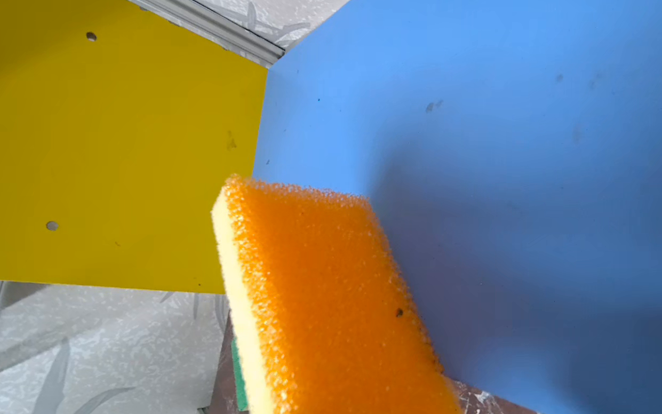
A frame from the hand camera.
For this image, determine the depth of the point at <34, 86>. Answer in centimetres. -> 27.3 cm.
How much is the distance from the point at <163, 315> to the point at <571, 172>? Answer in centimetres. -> 79.3 cm.
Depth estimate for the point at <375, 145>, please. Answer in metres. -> 0.196 m.
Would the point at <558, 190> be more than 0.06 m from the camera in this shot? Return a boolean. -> True
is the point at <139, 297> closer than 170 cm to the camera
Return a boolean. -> True
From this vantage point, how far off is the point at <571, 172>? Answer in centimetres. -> 10.5 cm.
